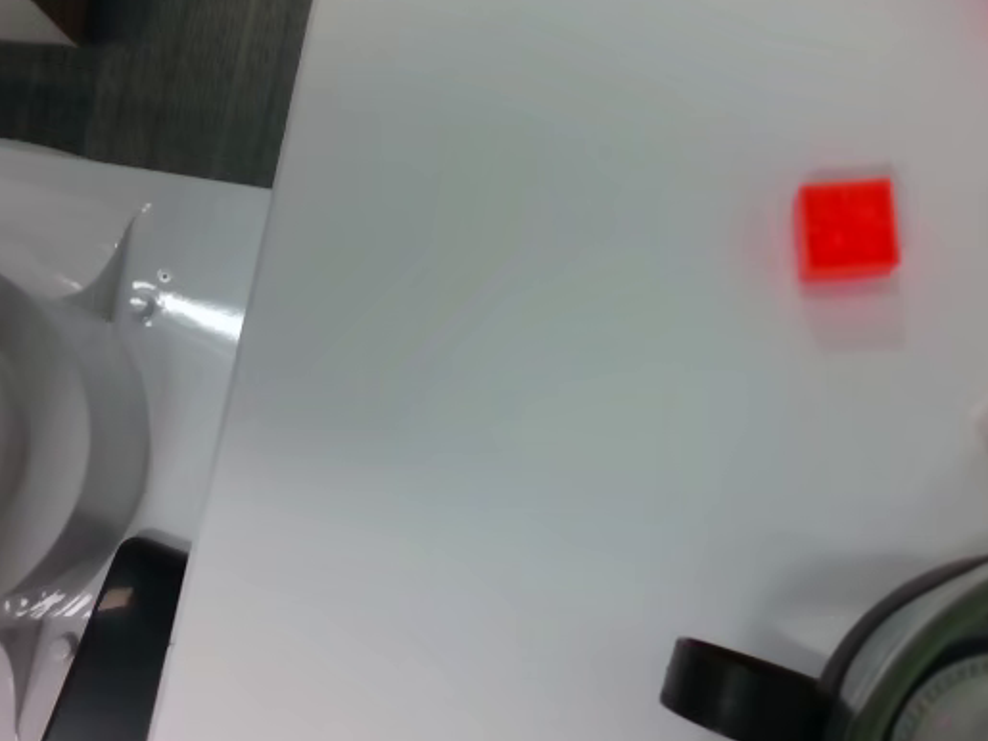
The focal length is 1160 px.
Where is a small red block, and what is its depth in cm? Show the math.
Location: (848, 229)
Opposite edges: (842, 180), (850, 287)
Apparent span = √((850 − 842)² + (287 − 180)²) = 107 px
True span ≈ 2.1 cm
Distance = focal length × true span ÷ apparent span = 1160 × 2.1 ÷ 107 = 22.8 cm
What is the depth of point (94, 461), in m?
0.737
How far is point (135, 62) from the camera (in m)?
0.963
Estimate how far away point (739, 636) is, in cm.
21.1
